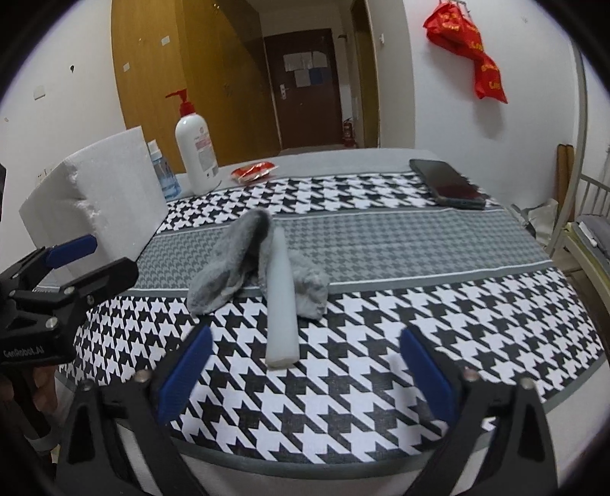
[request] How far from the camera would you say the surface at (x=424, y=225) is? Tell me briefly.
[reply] Measured from the camera, the surface at (x=424, y=225) is 221 millimetres away.
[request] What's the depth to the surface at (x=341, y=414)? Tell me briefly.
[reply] In this image, the depth of the surface at (x=341, y=414) is roughly 103 millimetres.
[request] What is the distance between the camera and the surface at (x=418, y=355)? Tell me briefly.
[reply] The surface at (x=418, y=355) is at a depth of 86 millimetres.
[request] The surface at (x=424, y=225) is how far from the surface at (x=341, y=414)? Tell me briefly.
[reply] A string stretched from the surface at (x=341, y=414) to the surface at (x=424, y=225) would measure 198 millimetres.
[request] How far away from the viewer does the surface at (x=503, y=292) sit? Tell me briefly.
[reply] The distance from the camera to the surface at (x=503, y=292) is 139 millimetres.
